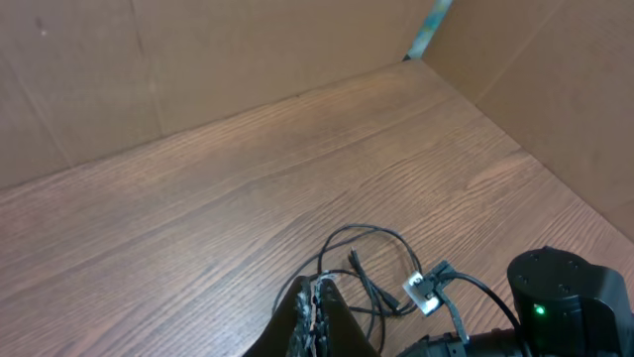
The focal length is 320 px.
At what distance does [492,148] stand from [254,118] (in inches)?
22.56

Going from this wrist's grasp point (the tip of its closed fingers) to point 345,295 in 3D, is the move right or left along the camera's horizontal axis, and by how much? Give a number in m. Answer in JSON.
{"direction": "right", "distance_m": 0.043}

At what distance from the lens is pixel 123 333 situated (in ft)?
1.31

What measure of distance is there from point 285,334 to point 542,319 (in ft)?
0.88

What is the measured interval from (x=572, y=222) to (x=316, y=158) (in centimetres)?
58.1

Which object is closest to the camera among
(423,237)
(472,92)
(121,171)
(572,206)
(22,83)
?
(22,83)

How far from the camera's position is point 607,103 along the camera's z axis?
0.65 meters

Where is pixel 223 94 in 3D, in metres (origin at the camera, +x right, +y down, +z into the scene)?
(-0.175, -0.155, 0.594)

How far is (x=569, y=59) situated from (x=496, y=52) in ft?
0.50

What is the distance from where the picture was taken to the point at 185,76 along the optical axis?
517 mm

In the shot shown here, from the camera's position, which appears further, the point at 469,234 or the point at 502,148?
the point at 502,148

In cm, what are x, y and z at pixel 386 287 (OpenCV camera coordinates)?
(11.0, 17.4, 51.6)

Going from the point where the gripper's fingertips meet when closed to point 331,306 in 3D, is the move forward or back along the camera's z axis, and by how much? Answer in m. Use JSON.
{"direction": "back", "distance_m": 0.023}

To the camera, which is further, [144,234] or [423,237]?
[423,237]

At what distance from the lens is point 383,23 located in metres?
0.73

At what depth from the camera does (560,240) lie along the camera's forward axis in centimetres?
66.0

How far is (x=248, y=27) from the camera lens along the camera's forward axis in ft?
1.70

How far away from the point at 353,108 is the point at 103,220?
534 millimetres

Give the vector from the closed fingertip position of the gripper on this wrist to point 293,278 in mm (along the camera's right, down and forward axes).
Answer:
(-36, 117, 394)

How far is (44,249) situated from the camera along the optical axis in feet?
1.42

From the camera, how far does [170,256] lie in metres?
0.47

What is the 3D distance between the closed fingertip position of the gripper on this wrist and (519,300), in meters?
0.24

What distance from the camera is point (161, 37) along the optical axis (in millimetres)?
446

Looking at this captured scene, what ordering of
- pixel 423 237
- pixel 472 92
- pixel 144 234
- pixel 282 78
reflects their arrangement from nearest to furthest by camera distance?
pixel 144 234
pixel 423 237
pixel 282 78
pixel 472 92

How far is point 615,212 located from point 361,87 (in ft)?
2.10

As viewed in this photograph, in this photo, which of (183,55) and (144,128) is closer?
(183,55)

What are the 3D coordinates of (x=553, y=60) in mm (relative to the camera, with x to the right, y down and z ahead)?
(511, -256, 692)
